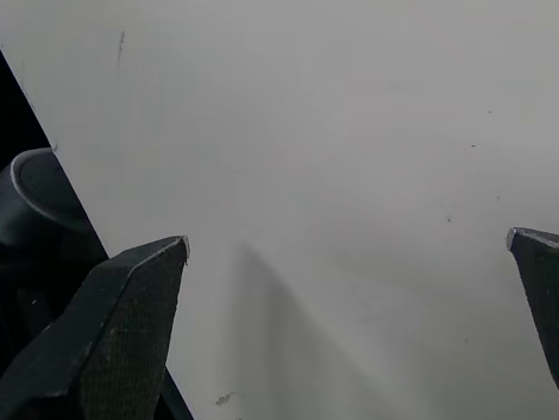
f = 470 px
line length the spot at (x=276, y=367) to the spot at (x=288, y=408) (mm) = 10
the spot at (x=428, y=244) distance from lens (mm) = 113
the spot at (x=87, y=314) z distance from camera (mm) = 69
further back: the spot at (x=313, y=327) or the spot at (x=157, y=267) = spot at (x=313, y=327)
measured distance the spot at (x=87, y=314) to the spot at (x=124, y=26) (mm) = 168
